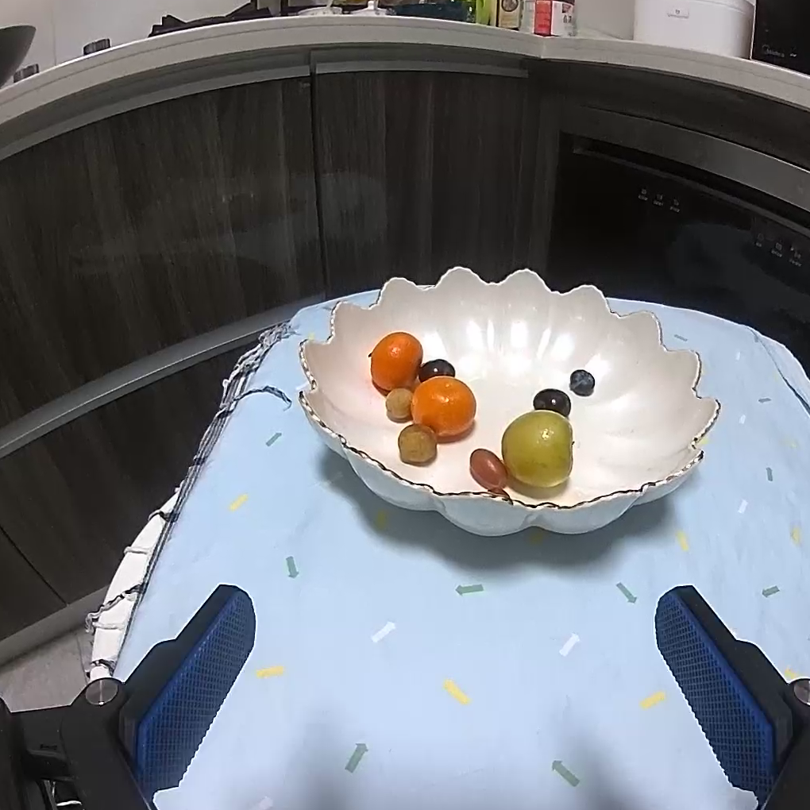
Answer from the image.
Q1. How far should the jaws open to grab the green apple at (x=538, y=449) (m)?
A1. Approx. 0.043 meters.

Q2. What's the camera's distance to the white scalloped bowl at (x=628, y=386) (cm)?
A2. Approx. 37.5 centimeters.

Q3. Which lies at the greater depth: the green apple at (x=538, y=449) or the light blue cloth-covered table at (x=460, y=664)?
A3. The green apple.

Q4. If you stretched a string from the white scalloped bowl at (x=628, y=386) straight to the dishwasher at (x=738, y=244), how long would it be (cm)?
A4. Approx. 34.3 centimeters.

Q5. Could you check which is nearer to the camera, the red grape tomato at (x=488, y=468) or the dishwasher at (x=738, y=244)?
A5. The red grape tomato.

